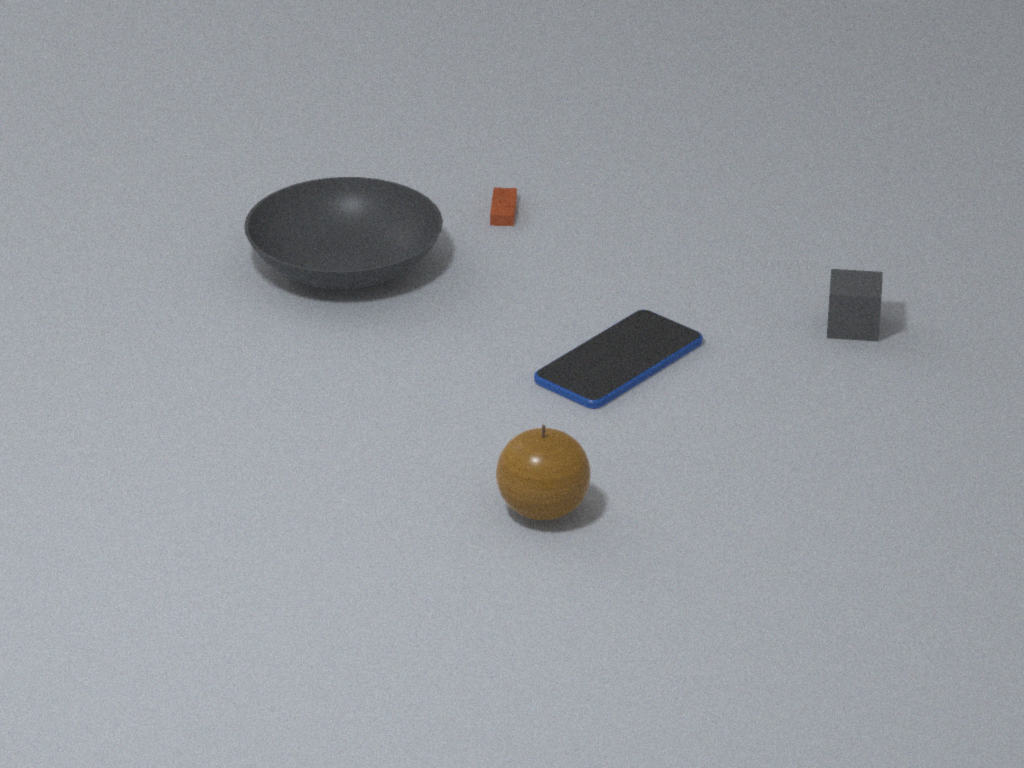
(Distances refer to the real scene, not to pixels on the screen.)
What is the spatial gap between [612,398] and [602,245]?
0.26 meters

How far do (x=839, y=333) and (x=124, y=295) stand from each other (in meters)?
0.60

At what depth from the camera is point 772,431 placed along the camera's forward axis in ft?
7.94

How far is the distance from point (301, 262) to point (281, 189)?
0.08 meters

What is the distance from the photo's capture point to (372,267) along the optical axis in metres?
2.63

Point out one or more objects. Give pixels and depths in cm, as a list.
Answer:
- block (503, 207): 271.0 cm
- phone (618, 359): 249.6 cm

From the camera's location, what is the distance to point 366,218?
2.69 m

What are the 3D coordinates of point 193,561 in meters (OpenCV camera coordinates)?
(-0.234, 0.130, 2.268)

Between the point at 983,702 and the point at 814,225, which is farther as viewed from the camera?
the point at 814,225

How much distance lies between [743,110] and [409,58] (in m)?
0.34

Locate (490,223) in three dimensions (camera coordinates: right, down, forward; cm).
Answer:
(-1.9, -14.1, 270.3)

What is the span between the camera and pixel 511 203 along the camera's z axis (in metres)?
2.72

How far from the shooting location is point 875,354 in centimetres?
251.8

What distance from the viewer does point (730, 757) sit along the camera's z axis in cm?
207.3

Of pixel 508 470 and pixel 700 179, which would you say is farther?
pixel 700 179

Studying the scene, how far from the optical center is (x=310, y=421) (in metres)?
2.43

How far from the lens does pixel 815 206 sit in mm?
2734

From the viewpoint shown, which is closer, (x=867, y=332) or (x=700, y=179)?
(x=867, y=332)
